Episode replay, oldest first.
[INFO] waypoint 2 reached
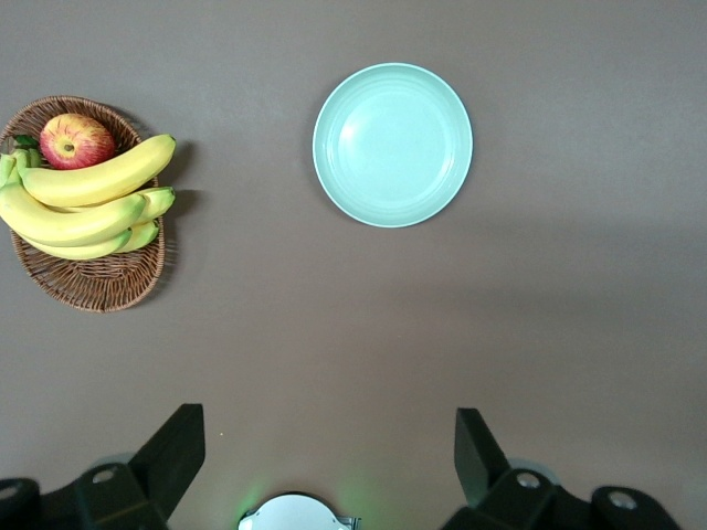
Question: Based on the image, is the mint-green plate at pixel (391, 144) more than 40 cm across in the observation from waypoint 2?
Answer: nope

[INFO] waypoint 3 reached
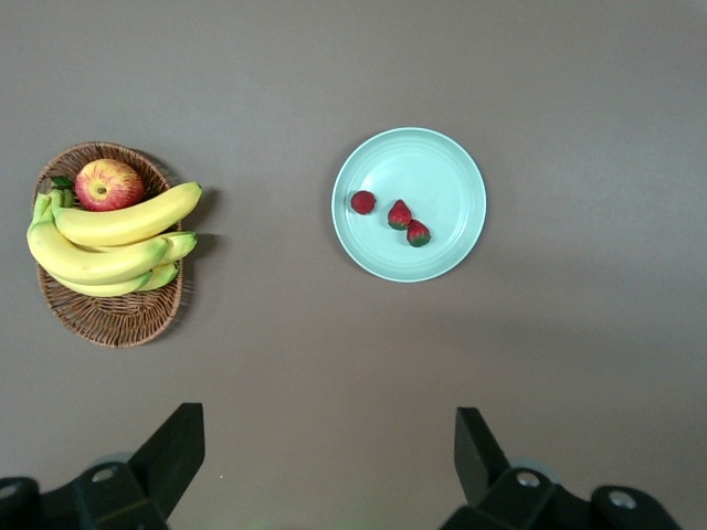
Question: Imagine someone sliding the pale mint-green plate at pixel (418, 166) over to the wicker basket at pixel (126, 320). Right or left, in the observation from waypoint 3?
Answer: left

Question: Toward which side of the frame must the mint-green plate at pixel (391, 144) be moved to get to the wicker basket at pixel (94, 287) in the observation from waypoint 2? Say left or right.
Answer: left

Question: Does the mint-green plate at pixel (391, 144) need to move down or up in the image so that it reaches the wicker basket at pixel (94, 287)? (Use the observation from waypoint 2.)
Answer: down

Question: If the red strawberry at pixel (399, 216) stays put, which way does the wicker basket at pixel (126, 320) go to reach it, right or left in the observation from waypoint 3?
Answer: right

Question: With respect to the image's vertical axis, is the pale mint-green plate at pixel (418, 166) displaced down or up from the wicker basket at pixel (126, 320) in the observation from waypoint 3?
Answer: up

